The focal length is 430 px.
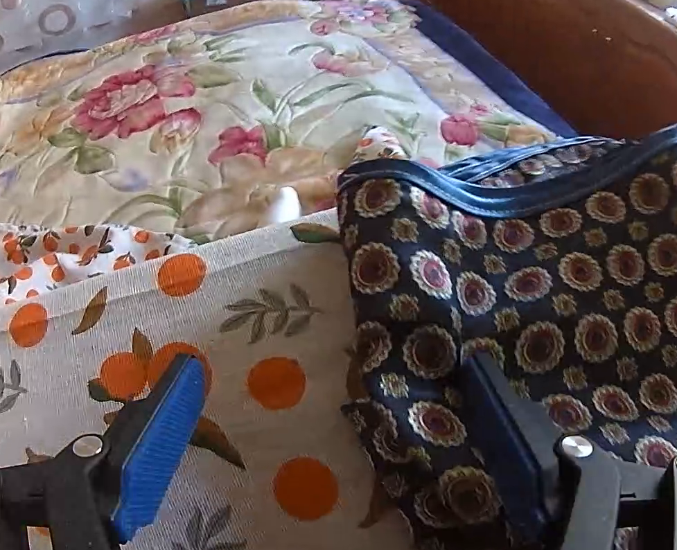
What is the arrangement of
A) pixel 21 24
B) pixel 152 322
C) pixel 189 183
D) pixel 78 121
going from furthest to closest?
pixel 21 24 → pixel 78 121 → pixel 189 183 → pixel 152 322

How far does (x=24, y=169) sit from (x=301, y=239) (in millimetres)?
664

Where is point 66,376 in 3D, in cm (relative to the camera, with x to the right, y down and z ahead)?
(-10.0, 3.9, 13.1)

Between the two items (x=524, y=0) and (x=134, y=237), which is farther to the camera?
(x=524, y=0)

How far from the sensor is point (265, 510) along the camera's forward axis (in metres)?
0.112

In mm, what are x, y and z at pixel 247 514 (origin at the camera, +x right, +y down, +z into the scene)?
(-27, 72, 112)

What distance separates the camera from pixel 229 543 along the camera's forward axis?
0.346ft

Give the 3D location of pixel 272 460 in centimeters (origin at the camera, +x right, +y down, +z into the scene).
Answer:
(-2.0, 5.7, 12.2)

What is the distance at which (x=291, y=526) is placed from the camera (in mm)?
110

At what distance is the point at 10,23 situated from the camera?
3.345 ft

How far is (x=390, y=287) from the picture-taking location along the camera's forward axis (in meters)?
0.130

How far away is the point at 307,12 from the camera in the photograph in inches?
36.82

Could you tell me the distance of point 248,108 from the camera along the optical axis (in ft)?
2.183

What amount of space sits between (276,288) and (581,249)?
0.408 feet

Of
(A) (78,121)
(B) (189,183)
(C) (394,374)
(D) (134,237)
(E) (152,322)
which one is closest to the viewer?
(C) (394,374)

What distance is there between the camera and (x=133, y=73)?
0.738 m

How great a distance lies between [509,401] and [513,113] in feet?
2.550

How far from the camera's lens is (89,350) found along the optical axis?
137 mm

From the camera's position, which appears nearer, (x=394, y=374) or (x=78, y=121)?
(x=394, y=374)

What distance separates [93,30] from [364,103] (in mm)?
1297

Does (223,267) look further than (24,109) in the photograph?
No

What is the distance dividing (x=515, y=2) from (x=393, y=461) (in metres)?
1.500

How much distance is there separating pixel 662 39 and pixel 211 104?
110.7cm
